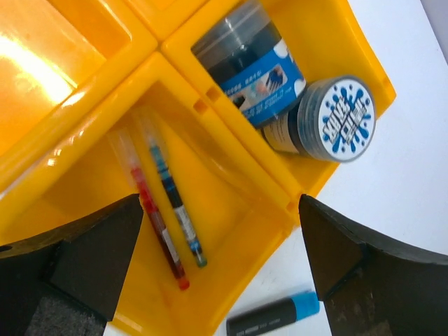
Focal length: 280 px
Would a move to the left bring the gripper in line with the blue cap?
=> nope
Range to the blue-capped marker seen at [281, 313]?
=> about 27.6 centimeters
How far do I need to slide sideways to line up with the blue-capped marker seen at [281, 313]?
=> 5.7 centimeters to the right
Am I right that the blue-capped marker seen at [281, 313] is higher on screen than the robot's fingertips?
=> nope
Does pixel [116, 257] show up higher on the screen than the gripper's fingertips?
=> nope
